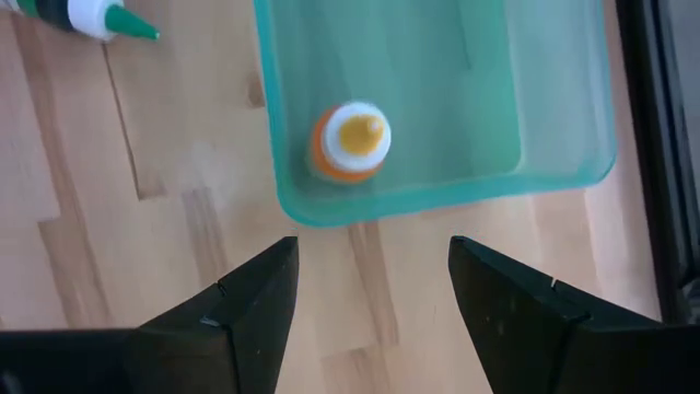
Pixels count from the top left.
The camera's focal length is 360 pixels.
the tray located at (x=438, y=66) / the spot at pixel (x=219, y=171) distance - 16.2cm
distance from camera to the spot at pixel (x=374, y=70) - 23.7cm
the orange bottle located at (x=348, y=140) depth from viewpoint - 13.5cm
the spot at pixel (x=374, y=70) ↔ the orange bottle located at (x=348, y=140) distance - 12.2cm
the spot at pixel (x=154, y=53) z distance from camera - 21.5cm
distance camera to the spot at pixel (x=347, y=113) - 13.8cm
